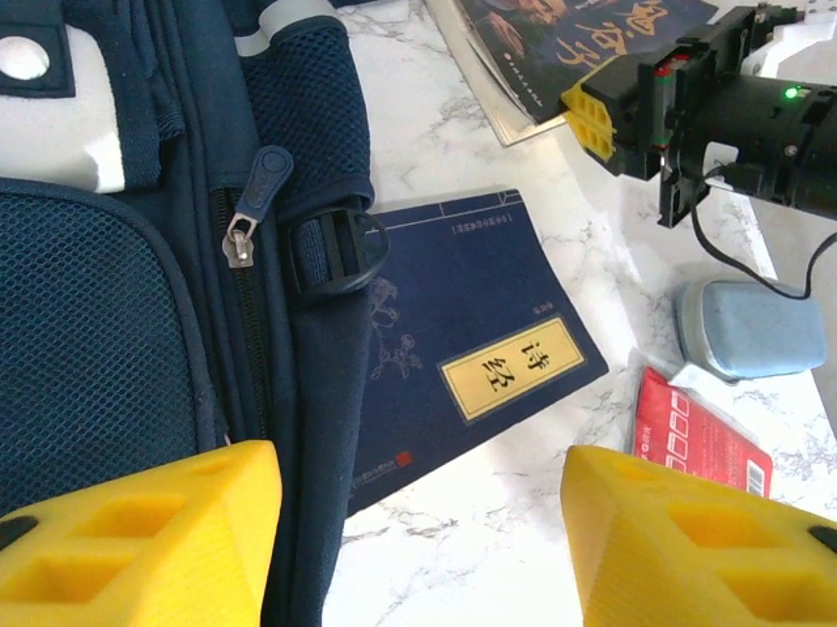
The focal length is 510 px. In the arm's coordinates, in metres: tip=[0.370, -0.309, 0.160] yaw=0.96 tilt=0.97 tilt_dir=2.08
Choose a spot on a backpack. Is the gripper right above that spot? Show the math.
Backpack: pixel (192, 247)
Going straight down, the gripper lands at: (236, 472)
Error right in the picture: about -0.036 m
Error up in the picture: about 0.071 m
Picture right, in the arm's axes = (cos(yaw), sin(yaw)) = (cos(0.96), sin(0.96)) = (0.574, 0.819)
Picture up, in the arm's axes = (-sin(yaw), cos(yaw)) = (-0.819, 0.574)
Move = error right * picture right + error up * picture up = -0.036 * (0.574, 0.819) + 0.071 * (-0.819, 0.574) = (-0.079, 0.011) m
Target = tip + move = (0.370, -0.309) + (-0.079, 0.011) = (0.291, -0.298) m
Length of the move = sqrt((-0.079)^2 + 0.011^2) = 0.080 m
Lined up (within 0.02 m)? 0.080 >= 0.02, so no
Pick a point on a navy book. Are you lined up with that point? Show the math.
Navy book: pixel (480, 340)
Going straight down, the gripper lands at: (236, 472)
Error right in the picture: about 0.118 m
Error up in the picture: about 0.072 m
Picture right, in the arm's axes = (cos(yaw), sin(yaw)) = (cos(0.96), sin(0.96)) = (0.574, 0.819)
Picture up, in the arm's axes = (-sin(yaw), cos(yaw)) = (-0.819, 0.574)
Move = error right * picture right + error up * picture up = 0.118 * (0.574, 0.819) + 0.072 * (-0.819, 0.574) = (0.009, 0.138) m
Target = tip + move = (0.370, -0.309) + (0.009, 0.138) = (0.379, -0.171) m
Length of the move = sqrt(0.009^2 + 0.138^2) = 0.138 m
Lined up (within 0.02 m)? 0.138 >= 0.02, so no
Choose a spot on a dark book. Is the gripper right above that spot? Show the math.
Dark book: pixel (539, 46)
Going straight down, the gripper lands at: (236, 472)
Error right in the picture: about 0.169 m
Error up in the picture: about 0.294 m
Picture right, in the arm's axes = (cos(yaw), sin(yaw)) = (cos(0.96), sin(0.96)) = (0.574, 0.819)
Picture up, in the arm's axes = (-sin(yaw), cos(yaw)) = (-0.819, 0.574)
Move = error right * picture right + error up * picture up = 0.169 * (0.574, 0.819) + 0.294 * (-0.819, 0.574) = (-0.144, 0.307) m
Target = tip + move = (0.370, -0.309) + (-0.144, 0.307) = (0.226, -0.002) m
Length of the move = sqrt((-0.144)^2 + 0.307^2) = 0.339 m
Lined up (within 0.02 m)? 0.339 >= 0.02, so no
